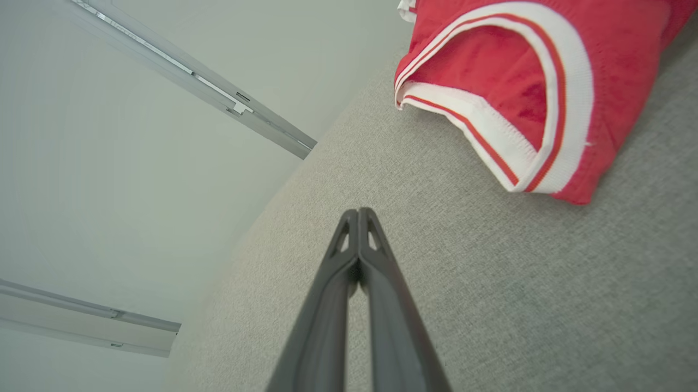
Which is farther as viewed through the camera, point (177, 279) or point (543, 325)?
point (177, 279)

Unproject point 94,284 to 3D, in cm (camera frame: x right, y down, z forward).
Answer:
(-90.7, 31.8, 91.6)

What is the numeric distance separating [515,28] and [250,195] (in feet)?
2.711

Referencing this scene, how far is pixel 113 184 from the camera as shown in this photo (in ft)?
2.406

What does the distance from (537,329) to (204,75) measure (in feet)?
2.483

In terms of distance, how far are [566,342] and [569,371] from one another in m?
0.011

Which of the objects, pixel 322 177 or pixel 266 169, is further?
pixel 266 169

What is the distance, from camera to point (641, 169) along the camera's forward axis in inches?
4.56

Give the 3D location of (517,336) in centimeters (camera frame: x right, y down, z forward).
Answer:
(8.0, 6.8, 12.6)

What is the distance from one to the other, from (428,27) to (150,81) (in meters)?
0.683

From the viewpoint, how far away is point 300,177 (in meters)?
0.417

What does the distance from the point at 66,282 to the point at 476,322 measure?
1313 mm

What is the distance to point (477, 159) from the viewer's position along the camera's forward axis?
0.590 ft

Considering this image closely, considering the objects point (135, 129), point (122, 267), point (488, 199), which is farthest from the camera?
point (122, 267)

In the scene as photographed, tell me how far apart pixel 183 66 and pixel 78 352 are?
1058mm

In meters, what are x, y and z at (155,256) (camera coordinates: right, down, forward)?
(-0.664, 0.212, 0.907)

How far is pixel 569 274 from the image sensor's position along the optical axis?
0.397ft

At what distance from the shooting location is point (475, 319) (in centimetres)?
14.2

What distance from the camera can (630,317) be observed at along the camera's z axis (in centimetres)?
10.1

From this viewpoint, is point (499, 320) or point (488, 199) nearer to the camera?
point (499, 320)

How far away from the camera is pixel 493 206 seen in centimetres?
15.9

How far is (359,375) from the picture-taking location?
0.178 meters

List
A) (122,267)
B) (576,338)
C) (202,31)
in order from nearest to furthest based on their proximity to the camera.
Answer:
1. (576,338)
2. (202,31)
3. (122,267)
